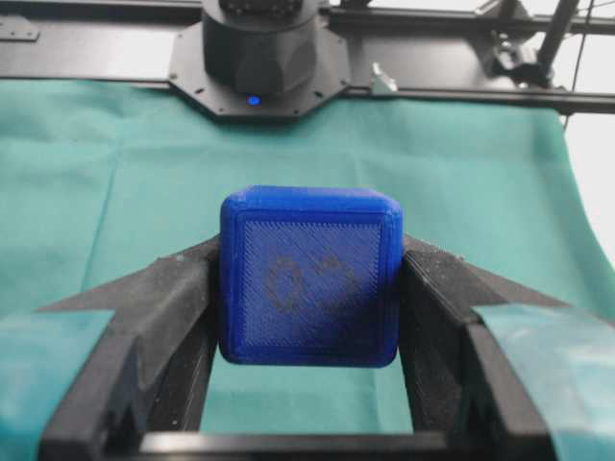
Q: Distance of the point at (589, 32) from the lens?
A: 821 millimeters
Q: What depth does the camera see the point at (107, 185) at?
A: 589 millimeters
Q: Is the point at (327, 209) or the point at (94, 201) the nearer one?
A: the point at (327, 209)
